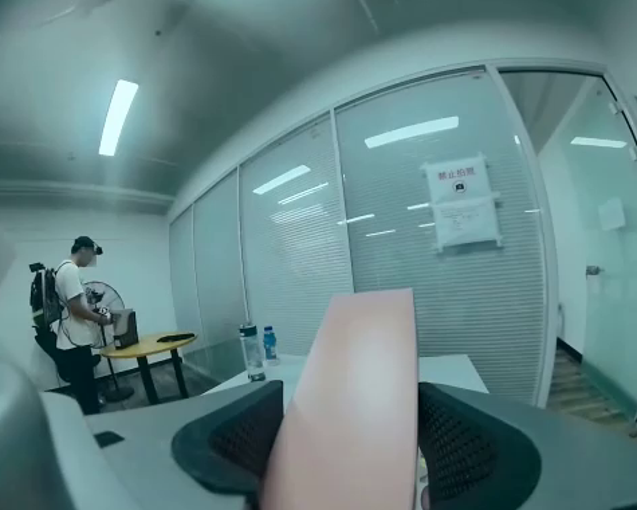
Operator: Tell me the distance from the viewpoint to the spot at pixel (x=449, y=420). Measure in m. Leave out the unit.
Robot: 0.05
Operator: what depth is the spot at pixel (x=331, y=105) at
Measure in m. Leave out the unit.
Robot: 1.38
Operator: What's the 3D distance the spot at pixel (x=331, y=105) to the spot at pixel (x=472, y=305)? Measure in m. Leave out the unit.
Robot: 1.64
Operator: From the camera's point of view, which is nearer: the spot at pixel (x=239, y=214) or the spot at pixel (x=286, y=239)?
Robot: spot at pixel (x=286, y=239)
Operator: Given 1.3 m, is the spot at pixel (x=472, y=305) nearer the camera than that? True or false?
Robot: true
